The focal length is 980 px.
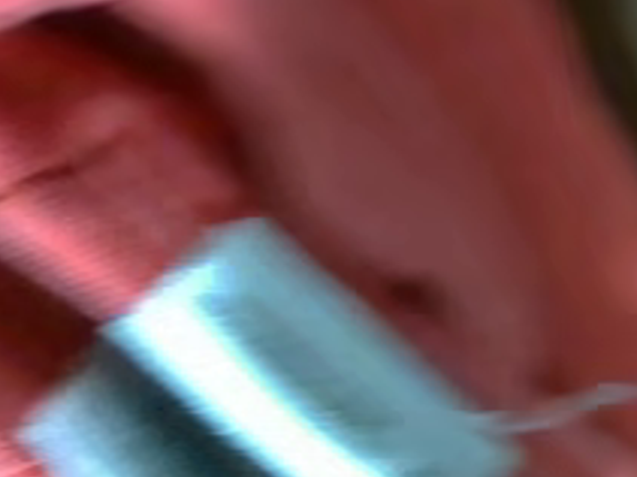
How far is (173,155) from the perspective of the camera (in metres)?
0.127

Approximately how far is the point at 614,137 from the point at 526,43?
0.017 metres

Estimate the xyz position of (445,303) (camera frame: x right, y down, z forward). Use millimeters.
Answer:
(17, 9, 129)

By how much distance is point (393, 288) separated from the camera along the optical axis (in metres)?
0.128

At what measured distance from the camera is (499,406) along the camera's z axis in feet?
0.433

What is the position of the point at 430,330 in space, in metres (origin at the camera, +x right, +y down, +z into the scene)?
(0.015, 0.012, 0.129)

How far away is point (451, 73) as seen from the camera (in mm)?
124

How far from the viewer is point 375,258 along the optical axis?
127mm

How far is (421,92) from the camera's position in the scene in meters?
0.124

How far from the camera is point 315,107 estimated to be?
0.123m

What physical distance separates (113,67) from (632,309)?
74mm

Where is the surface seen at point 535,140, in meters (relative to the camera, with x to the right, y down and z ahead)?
(0.028, -0.013, 0.125)

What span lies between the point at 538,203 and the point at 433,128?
0.057 ft

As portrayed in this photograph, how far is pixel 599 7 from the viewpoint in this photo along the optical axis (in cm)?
11.9

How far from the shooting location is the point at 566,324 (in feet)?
0.433

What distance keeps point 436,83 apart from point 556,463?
0.055 metres
